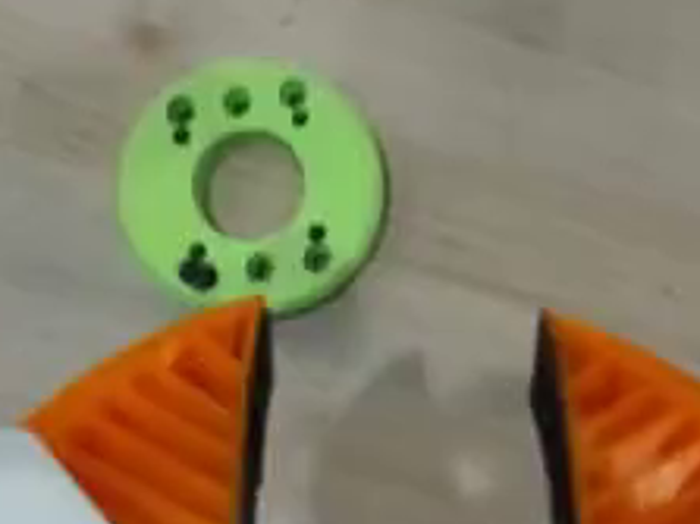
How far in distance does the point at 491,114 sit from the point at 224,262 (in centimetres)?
10.9

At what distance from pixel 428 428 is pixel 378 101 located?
117 mm

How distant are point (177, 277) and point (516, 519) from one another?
141mm

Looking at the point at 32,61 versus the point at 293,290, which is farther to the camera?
the point at 32,61

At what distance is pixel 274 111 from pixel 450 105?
6.5 cm

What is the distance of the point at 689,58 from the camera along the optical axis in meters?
0.41

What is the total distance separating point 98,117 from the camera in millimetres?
415

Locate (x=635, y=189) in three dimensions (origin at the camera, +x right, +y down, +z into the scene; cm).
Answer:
(10.1, -2.6, 40.4)

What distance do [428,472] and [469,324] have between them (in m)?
0.05

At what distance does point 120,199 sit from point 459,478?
0.491 feet

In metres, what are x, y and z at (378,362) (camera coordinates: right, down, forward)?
(0.010, 0.035, 0.400)

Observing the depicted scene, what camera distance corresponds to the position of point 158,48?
1.369ft

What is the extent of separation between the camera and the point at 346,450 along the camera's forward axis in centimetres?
39.6

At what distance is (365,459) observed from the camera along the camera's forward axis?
0.40 metres

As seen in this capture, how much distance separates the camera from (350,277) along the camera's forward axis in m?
0.39

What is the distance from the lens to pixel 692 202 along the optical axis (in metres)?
0.40

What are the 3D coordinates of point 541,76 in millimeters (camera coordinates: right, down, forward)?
(69, -67, 411)

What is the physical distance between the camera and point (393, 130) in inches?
16.15

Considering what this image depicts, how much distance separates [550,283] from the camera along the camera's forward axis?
1.314 feet
